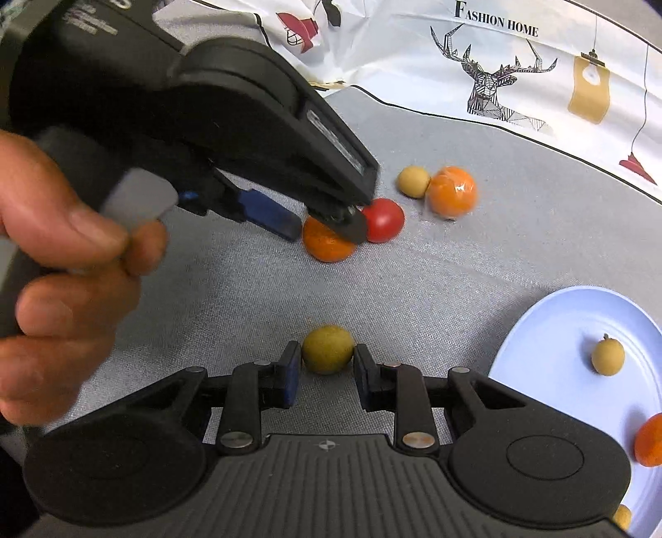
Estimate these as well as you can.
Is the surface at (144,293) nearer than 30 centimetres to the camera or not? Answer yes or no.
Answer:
Yes.
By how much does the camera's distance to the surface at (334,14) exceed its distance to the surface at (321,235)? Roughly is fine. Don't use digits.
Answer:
Fourteen centimetres.
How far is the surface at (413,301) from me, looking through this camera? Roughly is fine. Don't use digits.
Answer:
Nineteen centimetres.
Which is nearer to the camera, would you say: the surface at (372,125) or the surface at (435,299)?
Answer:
The surface at (435,299).
